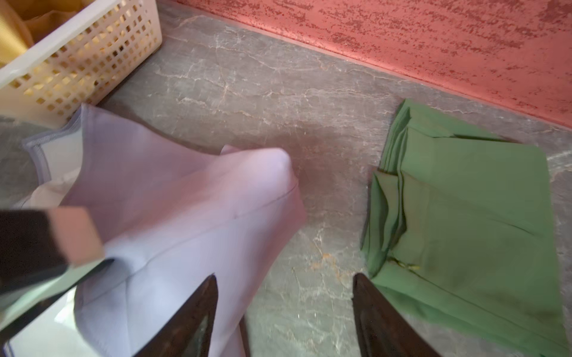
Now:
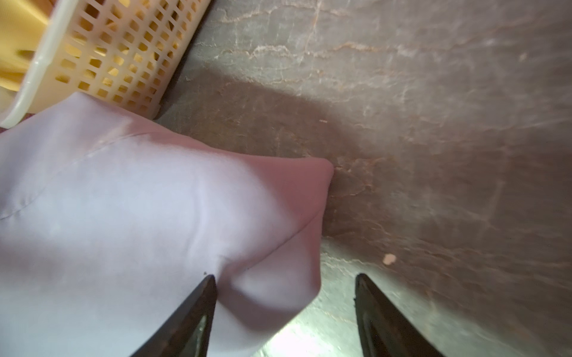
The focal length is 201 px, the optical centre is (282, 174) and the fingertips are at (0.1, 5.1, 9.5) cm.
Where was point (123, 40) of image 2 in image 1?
[76, 68]
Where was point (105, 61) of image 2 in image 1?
[55, 79]
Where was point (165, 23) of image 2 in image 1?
[111, 64]
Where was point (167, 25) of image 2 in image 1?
[112, 65]
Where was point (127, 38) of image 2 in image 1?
[79, 68]
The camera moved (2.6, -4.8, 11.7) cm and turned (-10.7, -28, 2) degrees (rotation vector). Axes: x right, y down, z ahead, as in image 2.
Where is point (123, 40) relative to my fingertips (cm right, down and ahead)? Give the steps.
Match in image 1: (76, 68)
Lens distortion: small
With the camera's turn undone = (76, 68) rotated by (10.7, 28, -2) degrees = (205, 60)
Shift in x = 205 - 123 = 82 px
Pixels from centre = 205 - 282 = -77 px
Depth = (focal length · move right - pixels from centre · move ahead) / shift = (201 · 2.6 - (-77) · 11.7) / 82 = (522.6 - (-900.9)) / 82 = 1423.5 / 82 = 17.4 cm
Right of the camera ≈ -13.9 cm
Down from the camera ≈ -11.0 cm
From the fingertips = (right, down, depth) - fingertips = (-13.9, -11.0, 17.4) - (0.1, 5.1, 9.5) = (-14.0, -16.1, 7.9) cm
Is that point where the fingertips would close? no
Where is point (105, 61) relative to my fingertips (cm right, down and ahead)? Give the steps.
Match in image 1: (55, 79)
Lens distortion: small
With the camera's turn undone = (55, 79) rotated by (10.7, 28, -2) degrees = (195, 73)
Shift in x = 195 - 105 = 90 px
Pixels from centre = 195 - 282 = -87 px
Depth = (focal length · move right - pixels from centre · move ahead) / shift = (201 · 2.6 - (-87) · 11.7) / 90 = (522.6 - (-1017.9)) / 90 = 1540.5 / 90 = 17.1 cm
Right of the camera ≈ -15.1 cm
Down from the camera ≈ -9.0 cm
From the fingertips = (right, down, depth) - fingertips = (-15.1, -9.0, 17.1) - (0.1, 5.1, 9.5) = (-15.2, -14.1, 7.6) cm
Is that point where the fingertips would close? no
